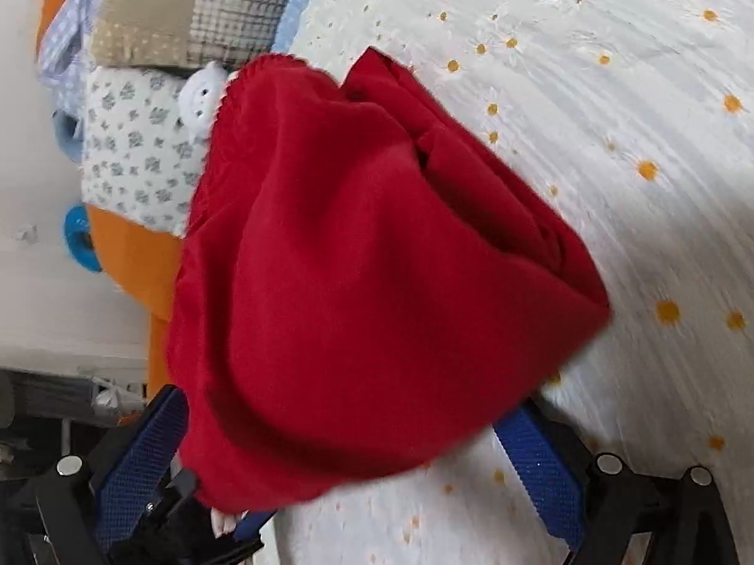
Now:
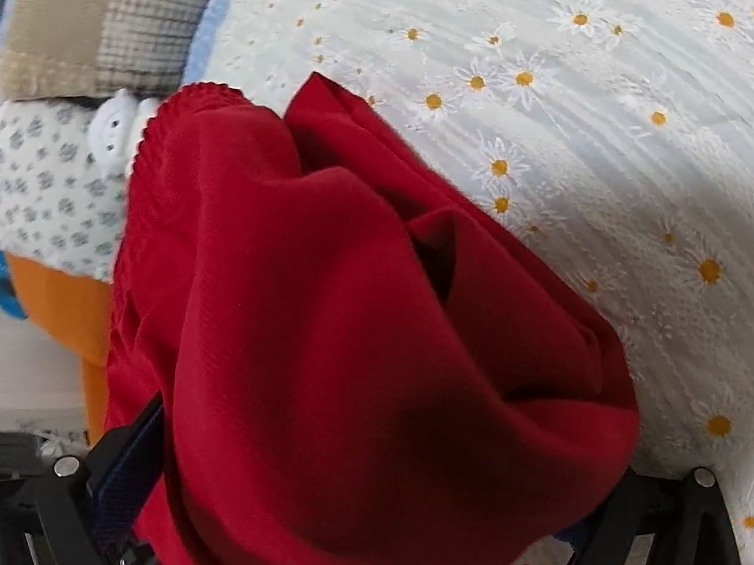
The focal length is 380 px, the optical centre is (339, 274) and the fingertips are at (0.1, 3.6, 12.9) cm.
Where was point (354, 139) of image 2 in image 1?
[394, 95]
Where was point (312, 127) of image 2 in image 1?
[365, 88]
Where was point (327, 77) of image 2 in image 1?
[381, 51]
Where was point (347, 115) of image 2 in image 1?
[393, 80]
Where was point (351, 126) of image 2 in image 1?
[395, 87]
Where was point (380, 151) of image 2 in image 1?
[411, 102]
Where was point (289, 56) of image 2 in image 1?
[357, 36]
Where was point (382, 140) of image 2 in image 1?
[415, 95]
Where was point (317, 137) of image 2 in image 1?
[366, 93]
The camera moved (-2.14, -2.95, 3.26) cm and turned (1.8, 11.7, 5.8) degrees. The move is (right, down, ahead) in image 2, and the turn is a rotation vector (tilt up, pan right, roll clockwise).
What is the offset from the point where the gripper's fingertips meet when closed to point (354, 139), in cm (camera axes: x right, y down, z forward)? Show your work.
Same point in image 1: (394, 95)
Lens distortion: large, but it mostly cancels out here
Corrected for the turn = (394, 95) rotated by (-1.8, -11.7, -5.8) degrees = (298, 109)
Shift in x = 298 - 354 = -56 px
Pixels from centre = 298 - 339 = -41 px
Depth = (focal length * move right - pixels from centre * move ahead) / shift = (380 * (-2.14) - (-41) * 3.26) / (-56) = (-813.2 - (-133.66)) / (-56) = -679.54 / (-56) = 12.1 cm
Right of the camera ~ 0.5 cm
Down from the camera ~ -4.5 cm
Offset = (right, down, depth) - fingertips = (0.5, -4.5, 12.1) - (0.1, 3.6, 12.9) = (0.4, -8.1, -0.8) cm
Between the fingers? no
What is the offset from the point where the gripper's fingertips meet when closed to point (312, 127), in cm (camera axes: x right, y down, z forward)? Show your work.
Same point in image 1: (365, 88)
Lens distortion: large, but it mostly cancels out here
Corrected for the turn = (365, 88) rotated by (-1.8, -11.7, -5.8) degrees = (269, 103)
Shift in x = 269 - 312 = -43 px
Pixels from centre = 269 - 339 = -70 px
Depth = (focal length * move right - pixels from centre * move ahead) / shift = (380 * (-2.14) - (-70) * 3.26) / (-43) = (-813.2 - (-228.2)) / (-43) = -585 / (-43) = 13.6 cm
Right of the camera ~ -1.0 cm
Down from the camera ~ -5.6 cm
Offset = (right, down, depth) - fingertips = (-1.0, -5.6, 13.6) - (0.1, 3.6, 12.9) = (-1.1, -9.2, 0.7) cm
Between the fingers? no
